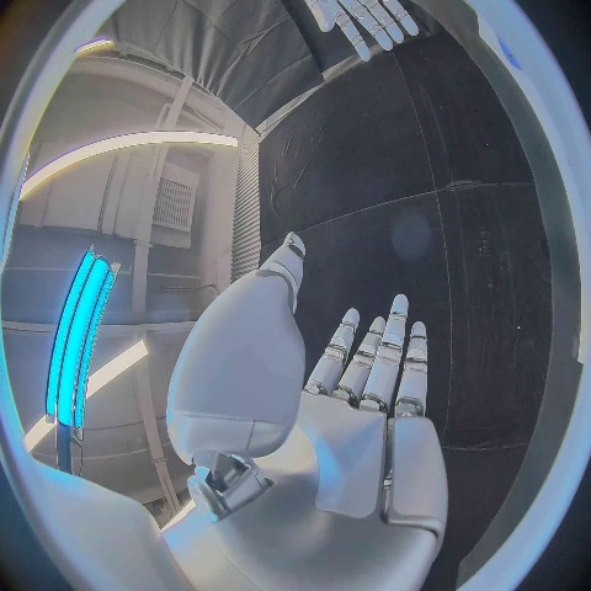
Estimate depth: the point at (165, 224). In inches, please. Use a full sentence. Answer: The image puts the point at (165, 224) at a depth of 56.4 in.
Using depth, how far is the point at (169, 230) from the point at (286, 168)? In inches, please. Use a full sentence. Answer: As the crow flies, the point at (169, 230) to the point at (286, 168) is 57.4 in.
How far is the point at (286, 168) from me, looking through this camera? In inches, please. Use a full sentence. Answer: From where the picture was taken, the point at (286, 168) is about 37.6 in away.
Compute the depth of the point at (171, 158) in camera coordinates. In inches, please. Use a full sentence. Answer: From the lens, the point at (171, 158) is about 53.6 in away.
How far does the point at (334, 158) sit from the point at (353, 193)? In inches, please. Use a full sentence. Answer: The real-world distance between the point at (353, 193) and the point at (334, 158) is approximately 8.3 in.
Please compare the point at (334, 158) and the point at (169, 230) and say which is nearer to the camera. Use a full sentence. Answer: Checking the point at (334, 158) against the point at (169, 230), the one with less depth is the point at (334, 158).
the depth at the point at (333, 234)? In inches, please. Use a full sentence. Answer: The range from the camera to the point at (333, 234) is 29.2 in.
